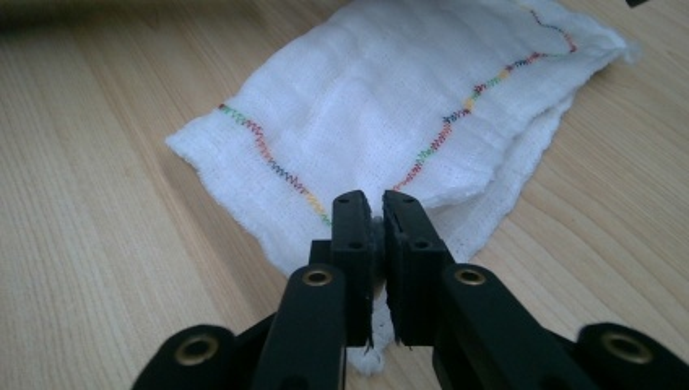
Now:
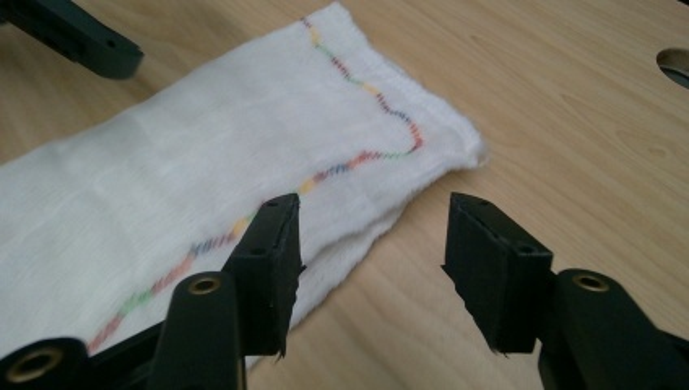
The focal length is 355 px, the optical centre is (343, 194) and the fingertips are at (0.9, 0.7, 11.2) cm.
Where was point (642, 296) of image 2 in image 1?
out of view
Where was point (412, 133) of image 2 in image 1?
[566, 40]
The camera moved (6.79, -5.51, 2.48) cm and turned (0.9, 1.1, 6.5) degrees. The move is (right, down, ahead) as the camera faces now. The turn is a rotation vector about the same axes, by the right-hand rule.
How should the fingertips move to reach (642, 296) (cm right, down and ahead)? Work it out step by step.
Match in image 1: out of view, so can't triangulate
Depth ≈ 16.1 cm
Right of the camera ≈ 13.7 cm
Down from the camera ≈ 4.7 cm
From the fingertips = (right, down, depth) − fingertips = (13.7, 4.7, 16.1) − (0.9, 0.7, 11.2) = (12.8, 4.0, 4.9) cm
Would closing now pinch that exact spot? no
